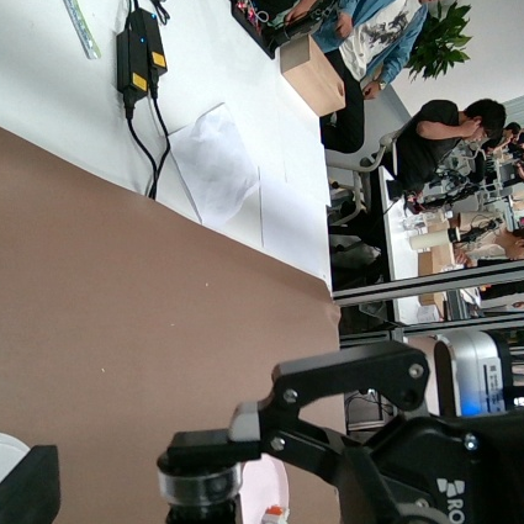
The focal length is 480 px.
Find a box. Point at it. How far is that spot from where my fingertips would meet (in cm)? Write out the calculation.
Where the fingertips would meet: at (199, 474), depth ≈ 16.4 cm
Box: at (306, 67), depth ≈ 129.8 cm
Ahead = object depth - fingertip depth = 129.8 - 16.4 = 113.4 cm
Right of the fingertips ≈ 22.0 cm
Down from the fingertips ≈ -68.1 cm
Distance = √(ahead² + right² + down²) = √(113.4² + 22.0² + (-68.1)²) = 134.1 cm
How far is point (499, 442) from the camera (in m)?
0.204
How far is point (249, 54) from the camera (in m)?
1.183
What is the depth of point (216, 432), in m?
0.249
